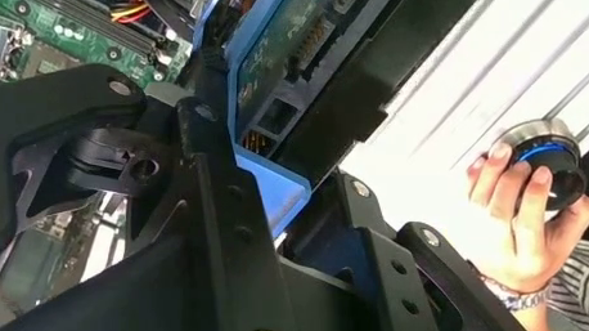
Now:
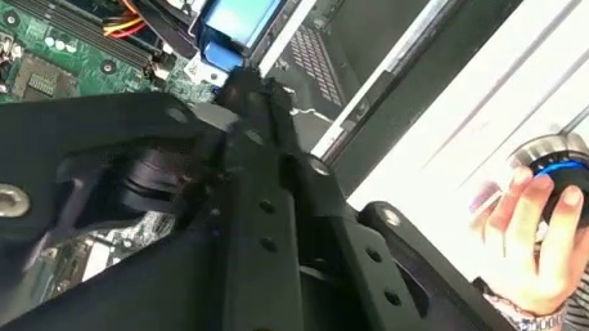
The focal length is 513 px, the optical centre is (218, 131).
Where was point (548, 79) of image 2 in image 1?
[532, 66]
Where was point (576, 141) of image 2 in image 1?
[560, 125]
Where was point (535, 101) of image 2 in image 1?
[520, 87]
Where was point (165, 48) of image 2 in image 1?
[168, 34]
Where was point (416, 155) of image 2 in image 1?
[407, 139]
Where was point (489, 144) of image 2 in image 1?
[476, 129]
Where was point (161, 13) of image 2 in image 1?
out of view
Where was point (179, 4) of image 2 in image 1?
out of view
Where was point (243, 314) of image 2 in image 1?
on the gripper
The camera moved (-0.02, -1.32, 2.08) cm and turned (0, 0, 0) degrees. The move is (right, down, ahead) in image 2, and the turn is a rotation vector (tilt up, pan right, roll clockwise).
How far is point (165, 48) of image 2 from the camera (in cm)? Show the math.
Same point in image 1: (168, 34)
Lens distortion: small
Corrected for the turn = (168, 34) rotated by (0, 0, 0) degrees = (168, 34)
Parallax in y = 34 - 48 = -14 px
Pixels from centre = 34 - 131 = -97 px
Depth = (focal length · move down - pixels from centre · move ahead) / parallax = (513 · (-1.32) - (-97) · 2.08) / (-14) = (-677.16 - (-201.76)) / (-14) = -475.4 / (-14) = 34.0 cm
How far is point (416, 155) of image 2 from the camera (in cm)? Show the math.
Same point in image 1: (407, 139)
Lens distortion: small
Corrected for the turn = (407, 139) rotated by (0, 0, 0) degrees = (407, 139)
Parallax in y = 139 - 155 = -16 px
Pixels from centre = 139 - 131 = 8 px
Depth = (focal length · move down - pixels from centre · move ahead) / parallax = (513 · (-1.32) - 8 · 2.08) / (-16) = (-677.16 - 16.64) / (-16) = -693.8 / (-16) = 43.4 cm
